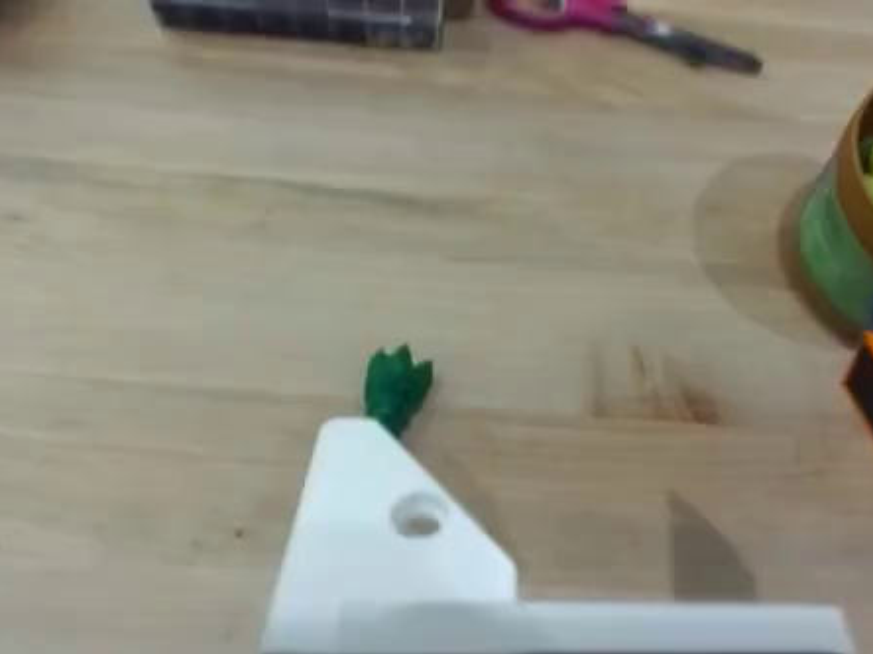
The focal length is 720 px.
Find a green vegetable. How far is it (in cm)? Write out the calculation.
Pixel: (402, 380)
Edge pixels: (368, 368), (421, 405)
Apparent size = √((421 - 368)² + (405 - 368)²) = 65 px
True size ≈ 3.7 cm
Distance = focal length × true size / apparent size = 720 × 3.7 / 65 = 41.0 cm
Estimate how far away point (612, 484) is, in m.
0.394
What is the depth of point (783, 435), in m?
0.420
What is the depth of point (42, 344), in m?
0.402
